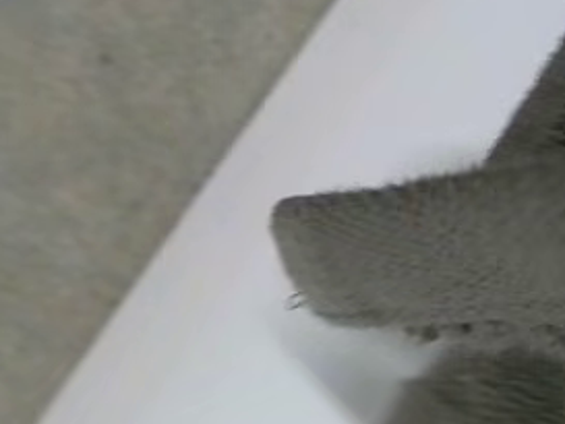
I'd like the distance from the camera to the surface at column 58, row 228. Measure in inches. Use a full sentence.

The surface at column 58, row 228 lies at roughly 20.8 inches from the camera.

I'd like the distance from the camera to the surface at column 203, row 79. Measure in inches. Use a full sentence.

The surface at column 203, row 79 lies at roughly 21.2 inches from the camera.

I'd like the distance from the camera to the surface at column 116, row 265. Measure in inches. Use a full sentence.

The surface at column 116, row 265 lies at roughly 21.3 inches from the camera.

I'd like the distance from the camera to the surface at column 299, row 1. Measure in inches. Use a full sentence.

The surface at column 299, row 1 lies at roughly 21.6 inches from the camera.

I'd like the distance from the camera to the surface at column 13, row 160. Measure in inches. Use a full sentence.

The surface at column 13, row 160 lies at roughly 20.1 inches from the camera.

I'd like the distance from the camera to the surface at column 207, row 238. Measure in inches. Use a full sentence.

The surface at column 207, row 238 lies at roughly 18.9 inches from the camera.

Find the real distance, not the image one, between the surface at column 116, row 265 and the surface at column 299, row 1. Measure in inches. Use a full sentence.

The surface at column 116, row 265 and the surface at column 299, row 1 sit about 8.5 inches from each other.

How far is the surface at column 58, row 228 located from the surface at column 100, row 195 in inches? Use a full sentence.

Going straight from the surface at column 58, row 228 to the surface at column 100, row 195 covers 1.3 inches.

